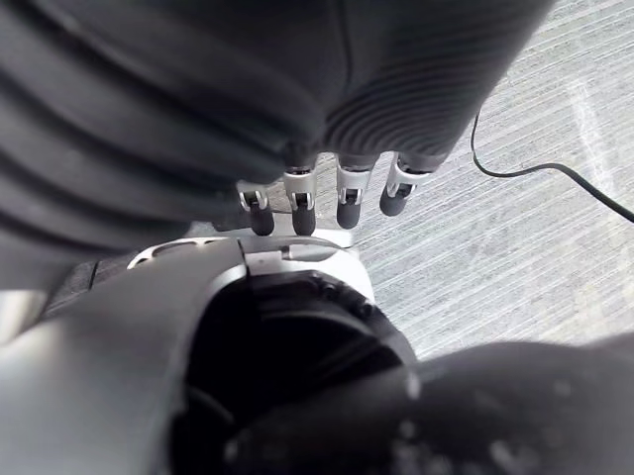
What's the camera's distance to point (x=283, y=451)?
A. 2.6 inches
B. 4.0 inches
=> A
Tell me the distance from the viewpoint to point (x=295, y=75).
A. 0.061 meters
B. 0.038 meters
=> A
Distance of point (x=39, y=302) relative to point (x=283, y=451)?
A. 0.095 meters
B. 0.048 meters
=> A
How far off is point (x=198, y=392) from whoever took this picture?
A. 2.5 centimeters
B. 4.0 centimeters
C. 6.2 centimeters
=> C
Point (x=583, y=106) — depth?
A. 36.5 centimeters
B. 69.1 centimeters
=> B
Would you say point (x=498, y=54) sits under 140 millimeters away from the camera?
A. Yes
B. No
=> A
